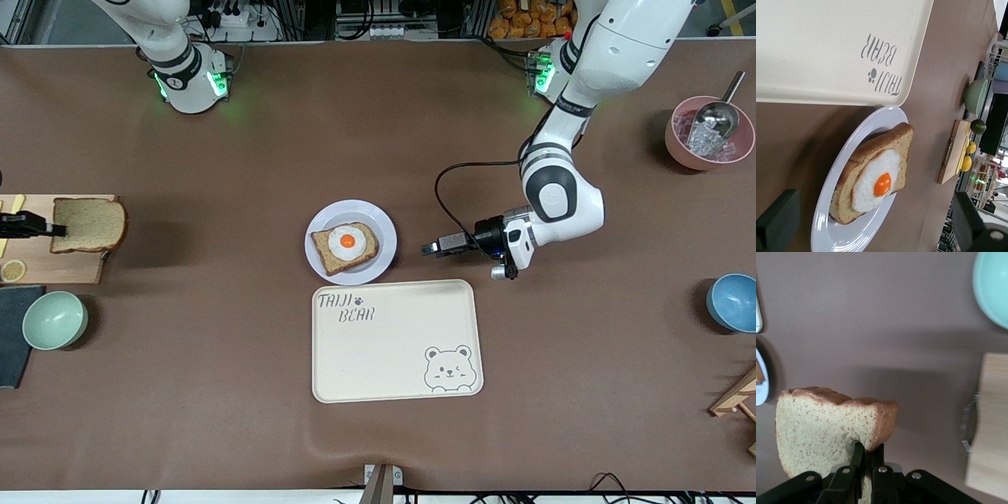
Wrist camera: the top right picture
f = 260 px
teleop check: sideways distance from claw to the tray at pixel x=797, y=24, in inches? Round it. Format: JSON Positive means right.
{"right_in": -3}

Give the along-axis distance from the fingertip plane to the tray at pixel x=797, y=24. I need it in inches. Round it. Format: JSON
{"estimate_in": 2}

